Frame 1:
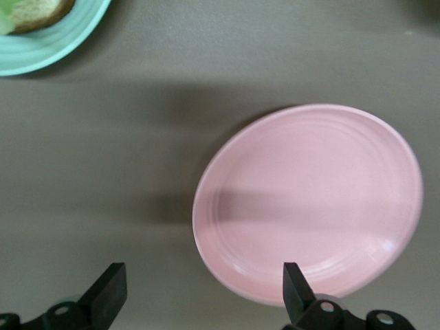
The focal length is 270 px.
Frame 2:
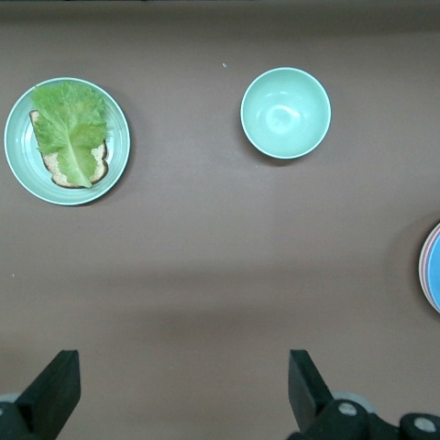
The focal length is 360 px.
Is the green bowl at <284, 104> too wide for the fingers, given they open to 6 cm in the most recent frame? yep
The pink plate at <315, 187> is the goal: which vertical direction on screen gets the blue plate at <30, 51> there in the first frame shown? down
